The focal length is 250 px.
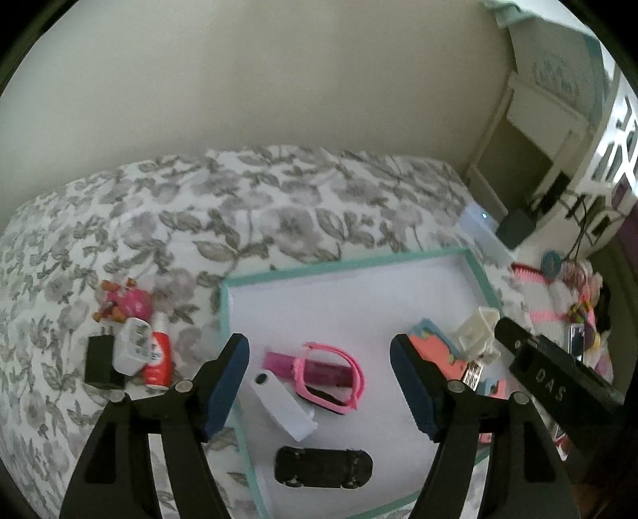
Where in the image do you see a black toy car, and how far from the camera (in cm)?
[323,467], 13.8 cm

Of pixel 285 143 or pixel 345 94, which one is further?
pixel 285 143

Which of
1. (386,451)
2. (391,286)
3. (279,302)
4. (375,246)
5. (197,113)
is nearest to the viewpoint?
(386,451)

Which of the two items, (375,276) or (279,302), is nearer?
(279,302)

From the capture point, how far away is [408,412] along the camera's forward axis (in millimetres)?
187

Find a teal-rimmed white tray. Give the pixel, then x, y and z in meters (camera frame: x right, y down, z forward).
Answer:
(303,272), at (-0.013, -0.002, 0.229)

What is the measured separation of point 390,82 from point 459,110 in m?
0.167

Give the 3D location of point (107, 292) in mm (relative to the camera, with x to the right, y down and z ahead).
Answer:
(-238, 19, 201)

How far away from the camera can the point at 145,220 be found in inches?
10.31

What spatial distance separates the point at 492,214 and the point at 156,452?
64.6cm

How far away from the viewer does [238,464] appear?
0.151m

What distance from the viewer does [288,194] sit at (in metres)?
0.318

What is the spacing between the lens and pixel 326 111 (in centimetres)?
37.4

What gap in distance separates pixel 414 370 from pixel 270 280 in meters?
0.166

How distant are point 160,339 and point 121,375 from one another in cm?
6.3

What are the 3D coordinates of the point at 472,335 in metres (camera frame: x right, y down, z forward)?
(0.152, 0.060, 0.203)

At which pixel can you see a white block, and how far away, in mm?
[283, 405], 144 mm

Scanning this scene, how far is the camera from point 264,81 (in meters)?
0.313

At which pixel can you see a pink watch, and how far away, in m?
(331,375), 0.190 m

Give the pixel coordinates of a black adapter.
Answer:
(100, 361)

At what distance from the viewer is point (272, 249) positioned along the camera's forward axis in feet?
0.877

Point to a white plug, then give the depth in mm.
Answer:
(134, 347), 157 mm

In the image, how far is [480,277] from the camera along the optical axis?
25.3 cm
